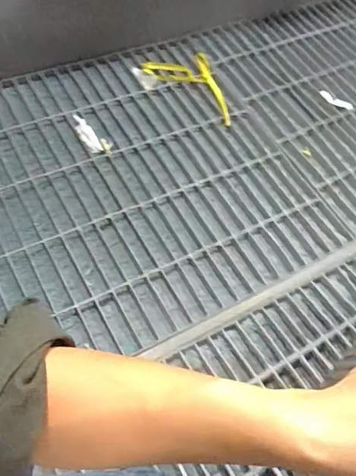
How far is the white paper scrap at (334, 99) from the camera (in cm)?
153.1
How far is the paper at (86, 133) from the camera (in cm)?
131.6
